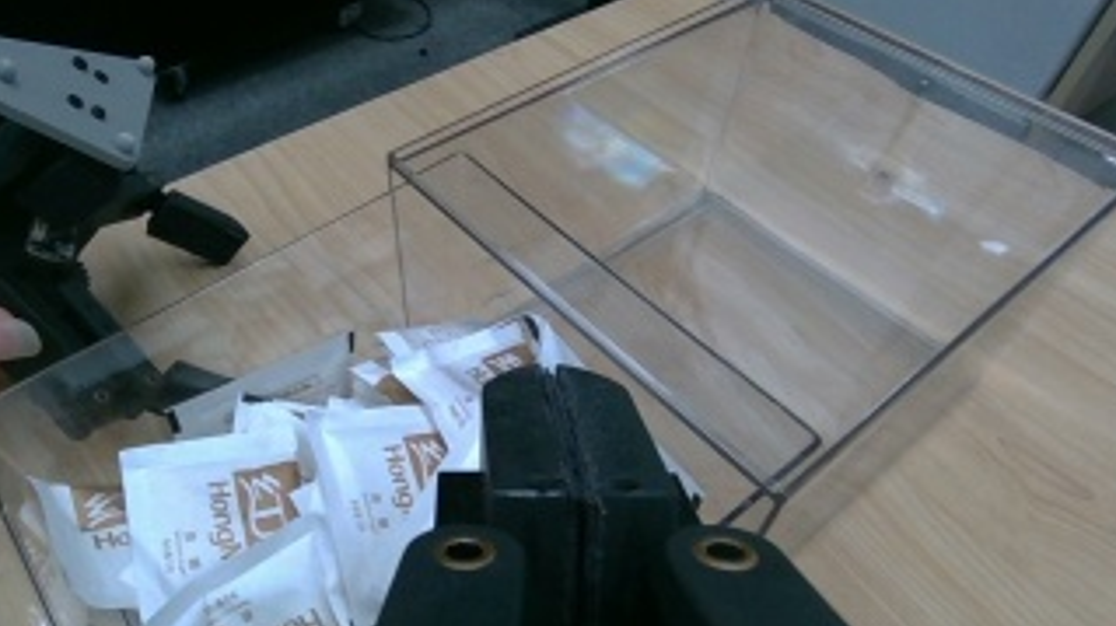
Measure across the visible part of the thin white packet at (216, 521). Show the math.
Real span ≈ 4.4 cm
Endpoints: (132, 533), (294, 511)
Apparent span = √((294 − 132)² + (533 − 511)²) = 163 px
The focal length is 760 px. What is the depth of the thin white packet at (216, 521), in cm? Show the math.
Depth = focal length × real span ÷ apparent span = 760 × 4.4 ÷ 163 = 20.5 cm
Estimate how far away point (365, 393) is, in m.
0.263
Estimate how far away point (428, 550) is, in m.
0.072
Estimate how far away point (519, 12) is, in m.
1.637
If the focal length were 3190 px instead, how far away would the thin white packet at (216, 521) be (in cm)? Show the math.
Depth = focal length × real span ÷ apparent span = 3190 × 4.4 ÷ 163 = 86.1 cm
